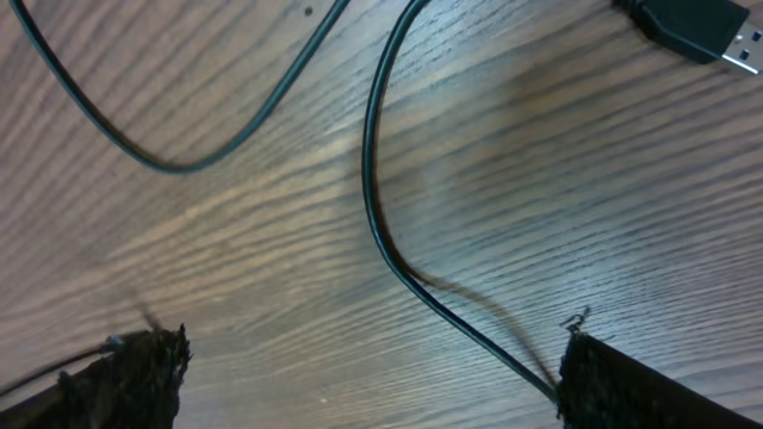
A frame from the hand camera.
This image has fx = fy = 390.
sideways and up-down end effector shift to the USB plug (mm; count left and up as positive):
-100, 73
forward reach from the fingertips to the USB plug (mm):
60
